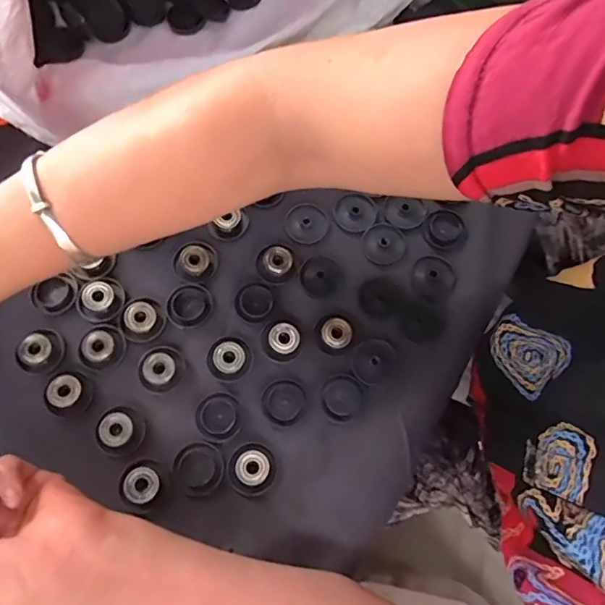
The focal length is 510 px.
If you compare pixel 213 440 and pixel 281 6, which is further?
pixel 281 6

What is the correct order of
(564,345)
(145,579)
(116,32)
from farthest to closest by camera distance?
(116,32), (564,345), (145,579)

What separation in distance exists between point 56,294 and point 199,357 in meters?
0.12

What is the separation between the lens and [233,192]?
26.6cm

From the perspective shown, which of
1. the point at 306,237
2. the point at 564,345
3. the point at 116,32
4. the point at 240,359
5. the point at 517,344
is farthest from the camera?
the point at 116,32

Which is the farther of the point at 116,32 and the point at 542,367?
the point at 116,32

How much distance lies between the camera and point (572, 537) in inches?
10.90

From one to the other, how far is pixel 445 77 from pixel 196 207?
0.14 meters

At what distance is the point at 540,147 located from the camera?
184mm

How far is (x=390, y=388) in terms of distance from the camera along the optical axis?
14.31 inches

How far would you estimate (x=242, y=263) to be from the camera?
391 millimetres

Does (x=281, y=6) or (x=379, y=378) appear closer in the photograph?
(x=379, y=378)

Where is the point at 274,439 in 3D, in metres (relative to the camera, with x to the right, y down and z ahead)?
(-0.019, 0.094, 0.354)

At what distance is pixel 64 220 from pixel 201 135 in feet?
0.27

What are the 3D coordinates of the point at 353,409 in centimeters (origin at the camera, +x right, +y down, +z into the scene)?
(3.6, 7.5, 36.0)

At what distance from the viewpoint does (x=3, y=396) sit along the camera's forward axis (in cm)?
36.3

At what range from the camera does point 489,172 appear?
0.20 m

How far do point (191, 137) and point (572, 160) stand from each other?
0.16 meters

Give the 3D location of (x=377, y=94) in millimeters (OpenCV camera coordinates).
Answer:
(31, -87, 214)

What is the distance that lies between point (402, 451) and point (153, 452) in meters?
0.17

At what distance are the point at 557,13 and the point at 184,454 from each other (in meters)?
0.31

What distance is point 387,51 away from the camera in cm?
21.8

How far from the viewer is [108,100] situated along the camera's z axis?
37.3 centimetres
